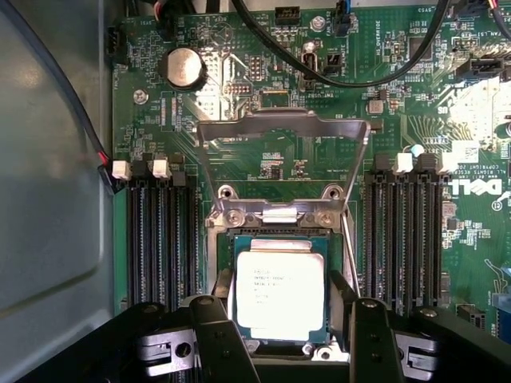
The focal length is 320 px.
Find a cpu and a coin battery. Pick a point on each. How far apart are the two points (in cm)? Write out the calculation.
Cpu: pixel (280, 289), depth ~ 14.8 cm
Coin battery: pixel (181, 67), depth ~ 16.3 cm
Gap in the image plane ~ 12.2 cm
Depth gap = 16.3 - 14.8 = 1.5 cm
Distance = sqrt(gap in the image plane**2 + depth gap**2) = sqrt(12.2**2 + 1.5**2) = 12.3 cm
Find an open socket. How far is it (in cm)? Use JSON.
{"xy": [275, 218], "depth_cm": 16.0}
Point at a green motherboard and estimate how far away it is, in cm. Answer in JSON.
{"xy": [239, 88], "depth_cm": 16.6}
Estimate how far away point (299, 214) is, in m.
0.160
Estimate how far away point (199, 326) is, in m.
0.089
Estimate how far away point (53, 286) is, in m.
0.129
